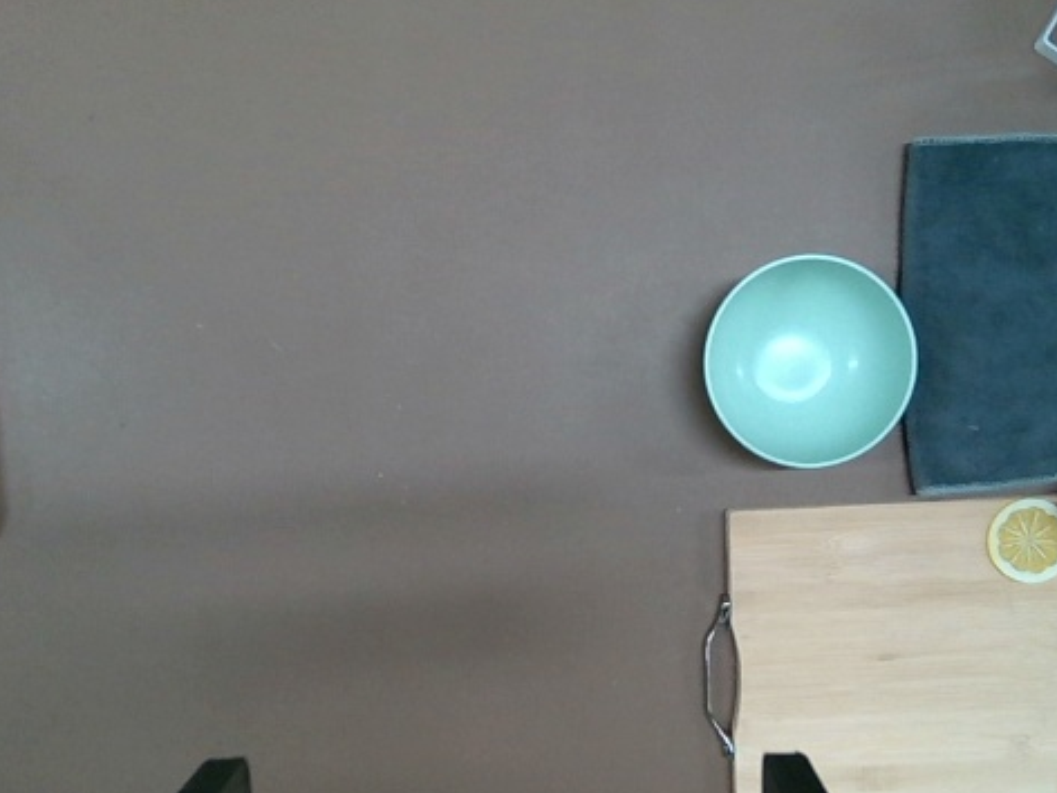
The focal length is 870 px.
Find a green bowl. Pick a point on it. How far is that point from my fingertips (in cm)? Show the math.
Where the fingertips would meet: at (510, 769), depth ≈ 16.4 cm
Green bowl: at (809, 361), depth ≈ 58.4 cm
Ahead = object depth − fingertip depth = 58.4 − 16.4 = 42.0 cm
Right of the fingertips ≈ 17.4 cm
Down from the fingertips ≈ -12.2 cm
Straight-line distance = √(ahead² + right² + down²) = √(42.0² + 17.4² + (-12.2)²) = 47.1 cm
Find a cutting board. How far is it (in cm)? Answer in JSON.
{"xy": [903, 664], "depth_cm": 59.7}
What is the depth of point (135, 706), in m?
0.62
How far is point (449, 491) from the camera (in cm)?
60.7
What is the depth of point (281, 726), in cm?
62.3
